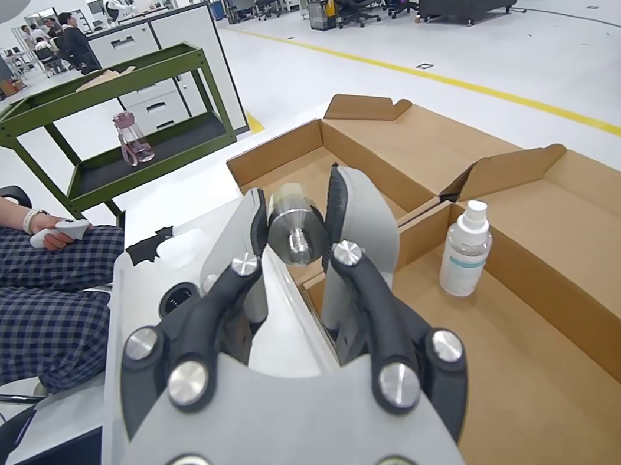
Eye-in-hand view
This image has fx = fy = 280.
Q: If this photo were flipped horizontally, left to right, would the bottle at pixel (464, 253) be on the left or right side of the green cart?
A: Left
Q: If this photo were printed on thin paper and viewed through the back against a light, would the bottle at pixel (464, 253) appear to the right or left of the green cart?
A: Left
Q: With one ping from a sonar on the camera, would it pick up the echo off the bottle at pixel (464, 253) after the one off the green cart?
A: No
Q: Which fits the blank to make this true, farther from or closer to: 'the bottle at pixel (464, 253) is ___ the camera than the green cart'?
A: Closer to
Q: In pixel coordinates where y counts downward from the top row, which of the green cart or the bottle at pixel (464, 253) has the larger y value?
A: The bottle
